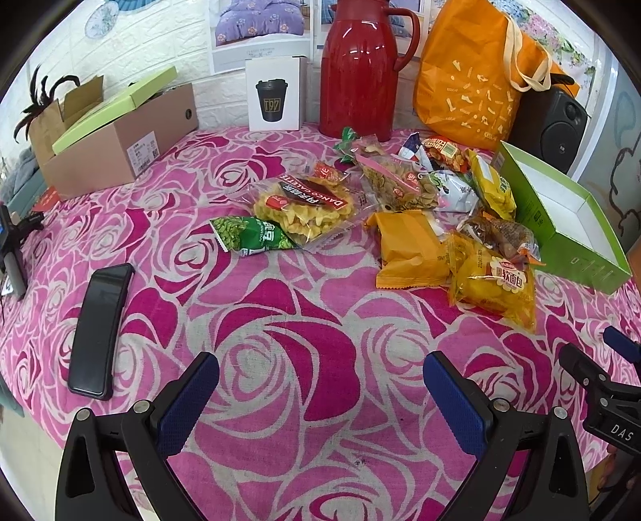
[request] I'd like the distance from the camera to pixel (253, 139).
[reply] 348 millimeters
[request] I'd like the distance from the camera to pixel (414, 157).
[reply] 276 millimeters
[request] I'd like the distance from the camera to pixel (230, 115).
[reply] 441 millimeters
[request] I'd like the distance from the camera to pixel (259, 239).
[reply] 203 millimeters
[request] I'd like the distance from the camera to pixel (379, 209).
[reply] 243 millimeters
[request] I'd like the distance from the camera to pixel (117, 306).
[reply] 177 millimeters
